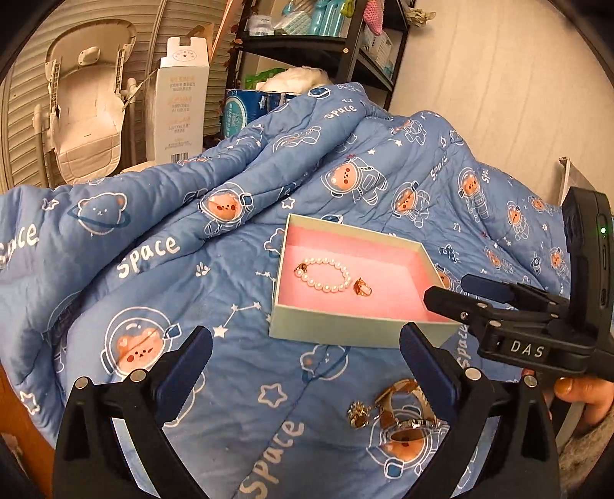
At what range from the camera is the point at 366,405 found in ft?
0.56

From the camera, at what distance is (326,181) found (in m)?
0.36

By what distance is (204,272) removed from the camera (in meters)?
0.24

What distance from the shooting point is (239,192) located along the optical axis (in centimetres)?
29.3

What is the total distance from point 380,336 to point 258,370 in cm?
11.6

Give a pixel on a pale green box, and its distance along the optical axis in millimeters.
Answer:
(346, 331), 201 millimeters

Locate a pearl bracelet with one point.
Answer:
(326, 275)

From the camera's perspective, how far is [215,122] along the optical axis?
4.570 feet

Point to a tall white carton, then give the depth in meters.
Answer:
(180,112), 0.372 meters

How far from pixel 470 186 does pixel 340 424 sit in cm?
53.7

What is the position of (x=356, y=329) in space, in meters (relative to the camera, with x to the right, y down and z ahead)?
(0.045, 0.063, 0.200)

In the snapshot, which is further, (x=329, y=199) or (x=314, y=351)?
(x=329, y=199)

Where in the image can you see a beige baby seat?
(84, 112)

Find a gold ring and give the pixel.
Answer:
[362, 286]

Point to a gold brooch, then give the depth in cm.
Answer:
[358,412], 16.4 cm

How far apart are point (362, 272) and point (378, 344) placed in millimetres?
118

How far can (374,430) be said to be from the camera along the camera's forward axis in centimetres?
15.2

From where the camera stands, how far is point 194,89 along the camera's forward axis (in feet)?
1.17

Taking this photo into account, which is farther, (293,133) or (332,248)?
(293,133)

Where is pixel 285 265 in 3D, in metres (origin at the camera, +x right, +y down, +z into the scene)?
(-0.026, 0.009, 0.290)

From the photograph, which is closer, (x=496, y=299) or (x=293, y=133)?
(x=496, y=299)

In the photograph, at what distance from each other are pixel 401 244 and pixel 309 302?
16.3 centimetres

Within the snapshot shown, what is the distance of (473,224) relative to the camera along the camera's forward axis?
1.539 ft
